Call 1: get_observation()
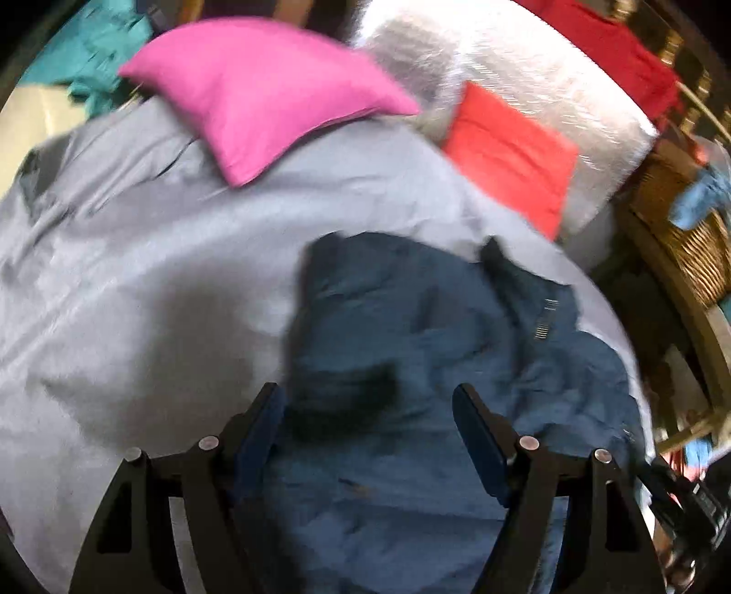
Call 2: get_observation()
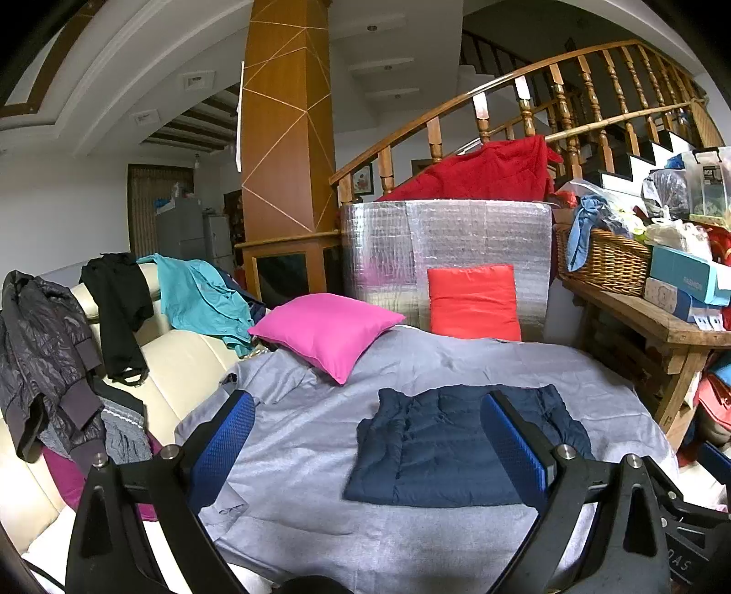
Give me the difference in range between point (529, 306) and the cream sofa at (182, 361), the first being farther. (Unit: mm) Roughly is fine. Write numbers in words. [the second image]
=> Five hundred thirteen millimetres.
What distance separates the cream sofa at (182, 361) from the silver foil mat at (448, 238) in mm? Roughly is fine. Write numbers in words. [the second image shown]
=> One thousand one hundred sixty-one millimetres.
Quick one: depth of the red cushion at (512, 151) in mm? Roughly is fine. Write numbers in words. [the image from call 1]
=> Five hundred sixty-five millimetres.
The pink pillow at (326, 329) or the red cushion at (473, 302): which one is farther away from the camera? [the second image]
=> The red cushion.
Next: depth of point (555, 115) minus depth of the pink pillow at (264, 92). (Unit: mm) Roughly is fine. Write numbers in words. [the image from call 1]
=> Three hundred twenty-four millimetres.
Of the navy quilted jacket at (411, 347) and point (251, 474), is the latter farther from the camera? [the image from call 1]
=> No.
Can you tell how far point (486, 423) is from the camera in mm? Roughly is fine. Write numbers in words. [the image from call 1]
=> Eighty-two millimetres.
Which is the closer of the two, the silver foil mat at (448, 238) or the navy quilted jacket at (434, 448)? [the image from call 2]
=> The navy quilted jacket.
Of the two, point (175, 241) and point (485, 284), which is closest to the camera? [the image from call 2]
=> Point (485, 284).
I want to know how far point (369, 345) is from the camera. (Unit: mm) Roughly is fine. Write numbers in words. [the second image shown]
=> Nine hundred forty-four millimetres.
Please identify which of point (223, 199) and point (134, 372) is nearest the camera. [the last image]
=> Point (134, 372).
